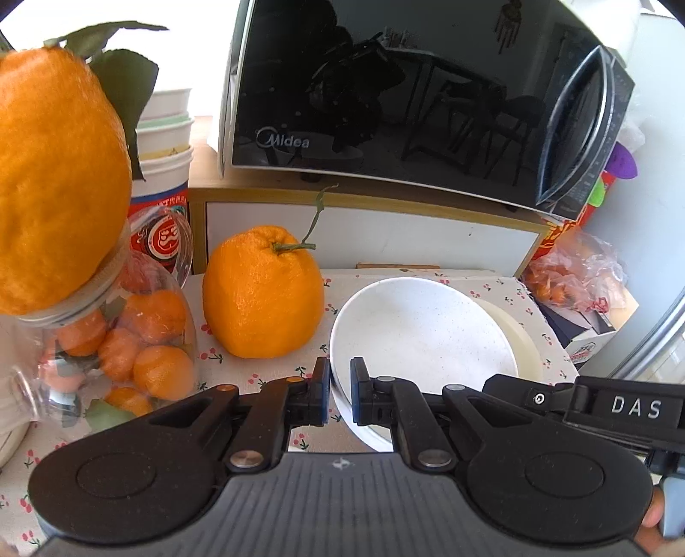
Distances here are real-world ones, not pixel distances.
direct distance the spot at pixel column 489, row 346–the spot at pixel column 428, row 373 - 1.6 in.
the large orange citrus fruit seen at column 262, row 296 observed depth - 7.5 in.
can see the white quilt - No.
